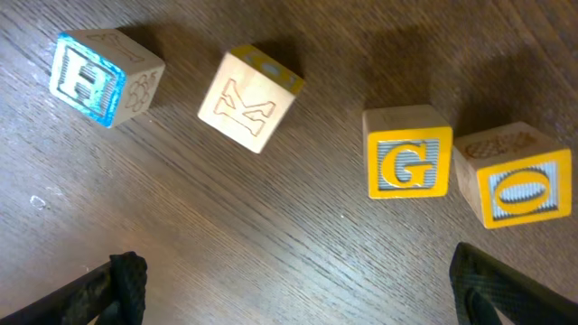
What's the depth to the spot at (x=520, y=111)? [centimeters] 12.8 centimetres
What distance separates the spot at (x=181, y=34) from the spot at (x=520, y=111)? [centimeters] 15.7 centimetres
How much distance separates the camera from the spot at (x=562, y=41)? [centimeters] 11.5 centimetres
What's the depth of the spot at (x=142, y=80) in this frame? [centimeters] 13.1 centimetres
What distance is the spot at (x=174, y=168) from the camera at? [centimeters] 17.0 centimetres
the camera and the spot at (x=511, y=311) more than 5 centimetres apart? Return a boolean. true
camera distance: the spot at (x=158, y=224) less than the spot at (x=181, y=34)? Return a boolean. false
